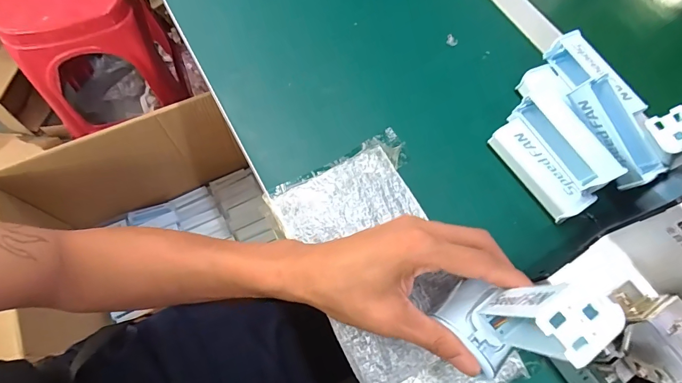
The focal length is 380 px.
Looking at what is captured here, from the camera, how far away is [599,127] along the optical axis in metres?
0.34

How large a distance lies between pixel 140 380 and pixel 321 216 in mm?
263

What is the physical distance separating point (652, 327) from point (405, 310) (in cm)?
14.3

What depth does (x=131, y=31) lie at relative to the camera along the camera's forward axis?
867 millimetres

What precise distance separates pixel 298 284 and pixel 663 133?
30.8cm

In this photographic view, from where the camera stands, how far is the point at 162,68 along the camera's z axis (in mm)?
1129

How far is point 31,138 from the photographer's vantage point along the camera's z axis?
1145 mm

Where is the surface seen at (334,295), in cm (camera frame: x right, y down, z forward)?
(-0.5, 7.1, 26.1)

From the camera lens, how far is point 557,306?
0.555ft

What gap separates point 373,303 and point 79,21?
89.3cm

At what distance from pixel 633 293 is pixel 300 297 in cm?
21.9

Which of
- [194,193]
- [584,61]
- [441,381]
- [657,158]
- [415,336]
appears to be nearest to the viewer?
[415,336]

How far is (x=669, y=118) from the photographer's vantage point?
11.84 inches

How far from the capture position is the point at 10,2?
2.890ft

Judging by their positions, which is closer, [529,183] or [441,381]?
[441,381]

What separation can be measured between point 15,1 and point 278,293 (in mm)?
1055

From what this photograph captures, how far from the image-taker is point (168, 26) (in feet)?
4.21

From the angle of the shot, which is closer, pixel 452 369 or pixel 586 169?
pixel 452 369

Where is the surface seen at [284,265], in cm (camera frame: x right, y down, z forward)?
(-4.2, 5.4, 28.0)

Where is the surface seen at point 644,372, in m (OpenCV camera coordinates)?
(0.182, 0.109, 0.228)

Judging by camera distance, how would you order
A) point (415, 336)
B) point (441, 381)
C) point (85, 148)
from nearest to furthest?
point (415, 336), point (441, 381), point (85, 148)

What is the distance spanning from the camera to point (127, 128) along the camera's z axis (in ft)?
2.41

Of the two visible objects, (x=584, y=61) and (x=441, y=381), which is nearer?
(x=441, y=381)
